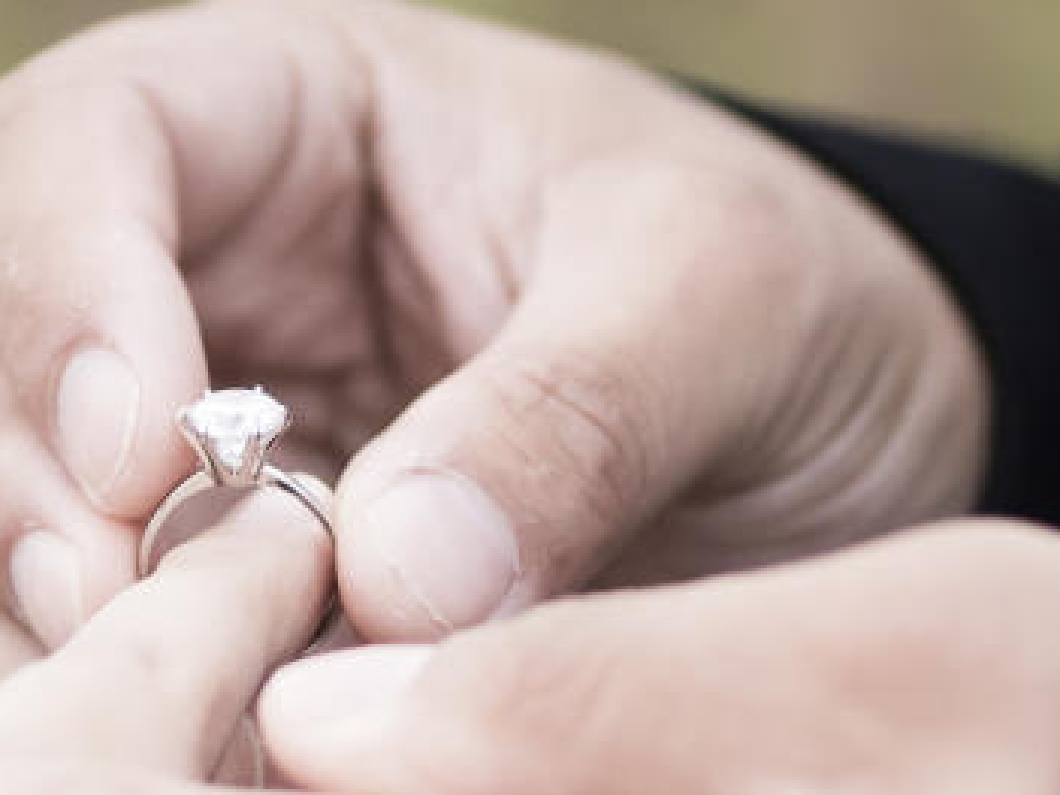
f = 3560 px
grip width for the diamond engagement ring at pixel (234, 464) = 0.02 meters.
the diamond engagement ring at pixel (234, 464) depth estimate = 0.40 meters.
